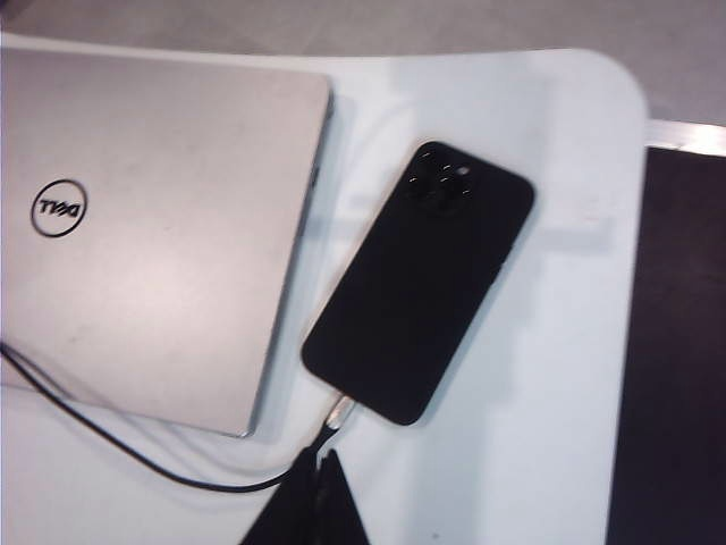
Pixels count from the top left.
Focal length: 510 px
quick one: x, y, z of the laptop from the camera in inches? axes x right, y up, z backward.
-5.4, 2.4, -13.2
pos of the black phone relative to cam, x right, y up, z backward, in inches
0.4, -1.4, -11.5
